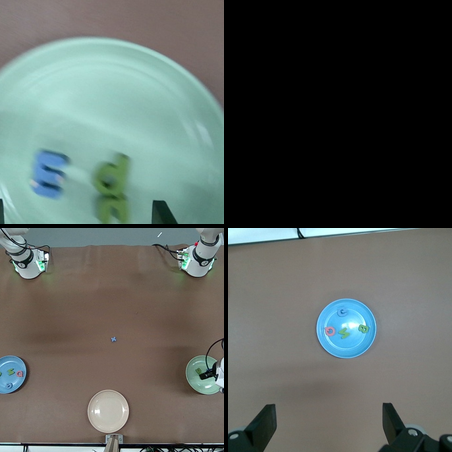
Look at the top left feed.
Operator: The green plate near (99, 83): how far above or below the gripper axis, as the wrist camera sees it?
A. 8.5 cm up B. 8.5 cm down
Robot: A. 8.5 cm up
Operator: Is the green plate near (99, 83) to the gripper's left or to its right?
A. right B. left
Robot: A. right
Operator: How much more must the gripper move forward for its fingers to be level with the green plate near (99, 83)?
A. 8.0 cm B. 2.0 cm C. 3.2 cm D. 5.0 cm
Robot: C. 3.2 cm
